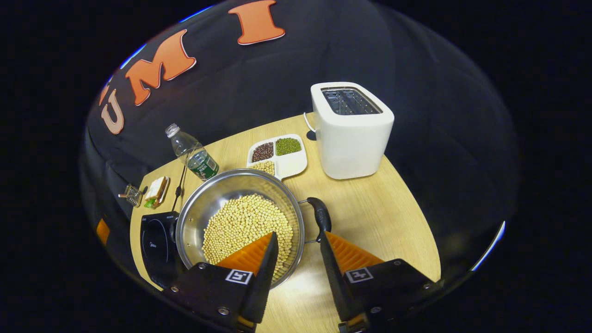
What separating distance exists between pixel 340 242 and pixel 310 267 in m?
0.147

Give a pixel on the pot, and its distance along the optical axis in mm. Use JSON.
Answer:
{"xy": [240, 222], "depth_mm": 283}

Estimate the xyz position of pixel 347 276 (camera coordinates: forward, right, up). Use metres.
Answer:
(0.064, 0.031, -0.060)

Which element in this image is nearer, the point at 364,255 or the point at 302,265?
the point at 364,255

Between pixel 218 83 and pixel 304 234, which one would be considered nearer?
pixel 304 234

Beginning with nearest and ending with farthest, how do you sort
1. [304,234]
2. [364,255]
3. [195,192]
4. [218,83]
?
1. [364,255]
2. [304,234]
3. [195,192]
4. [218,83]

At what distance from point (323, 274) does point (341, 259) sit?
6.35 inches

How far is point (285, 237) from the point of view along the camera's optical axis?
0.248 metres

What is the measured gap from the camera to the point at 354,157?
0.246 metres

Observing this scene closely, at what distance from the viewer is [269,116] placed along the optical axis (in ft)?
1.842

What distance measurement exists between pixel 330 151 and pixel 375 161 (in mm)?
95

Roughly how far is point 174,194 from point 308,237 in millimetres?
470

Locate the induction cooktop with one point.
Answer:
(155, 243)

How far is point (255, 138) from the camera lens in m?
0.475

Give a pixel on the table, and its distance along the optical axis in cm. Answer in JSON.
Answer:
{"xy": [384, 222], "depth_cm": 23.5}

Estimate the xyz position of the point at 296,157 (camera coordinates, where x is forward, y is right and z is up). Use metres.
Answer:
(0.364, 0.010, 0.065)

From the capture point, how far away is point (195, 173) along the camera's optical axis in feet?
0.933

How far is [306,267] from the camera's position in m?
0.220

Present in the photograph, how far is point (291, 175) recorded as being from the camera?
0.333 metres

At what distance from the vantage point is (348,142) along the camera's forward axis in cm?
21.7
